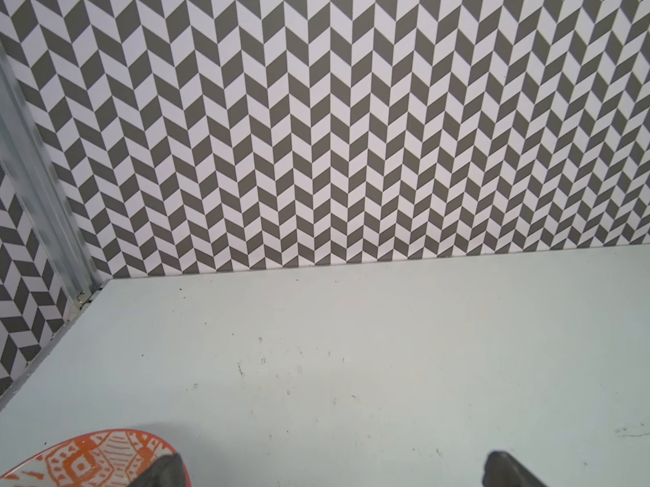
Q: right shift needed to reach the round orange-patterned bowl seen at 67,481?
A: nope
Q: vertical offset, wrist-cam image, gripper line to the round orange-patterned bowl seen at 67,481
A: down 0.119 m
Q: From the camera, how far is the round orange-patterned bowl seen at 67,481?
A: around 0.210 m
